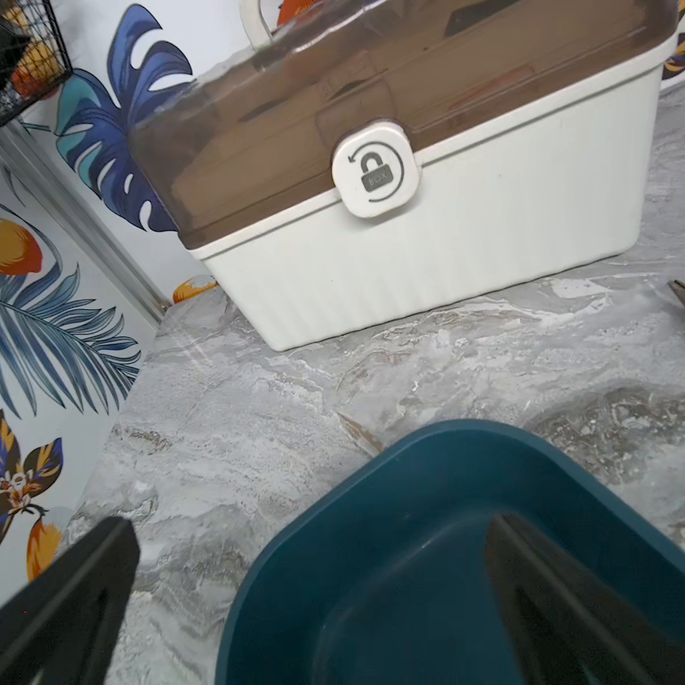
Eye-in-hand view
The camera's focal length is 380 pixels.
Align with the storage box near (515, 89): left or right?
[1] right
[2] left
[1] right
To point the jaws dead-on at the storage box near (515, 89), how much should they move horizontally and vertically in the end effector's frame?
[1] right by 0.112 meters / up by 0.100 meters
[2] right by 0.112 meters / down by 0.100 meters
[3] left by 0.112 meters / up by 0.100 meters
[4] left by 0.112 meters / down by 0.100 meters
[1] right by 0.112 meters / up by 0.100 meters
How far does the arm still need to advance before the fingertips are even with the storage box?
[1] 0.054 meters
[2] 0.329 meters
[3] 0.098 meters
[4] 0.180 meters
[4] 0.180 meters
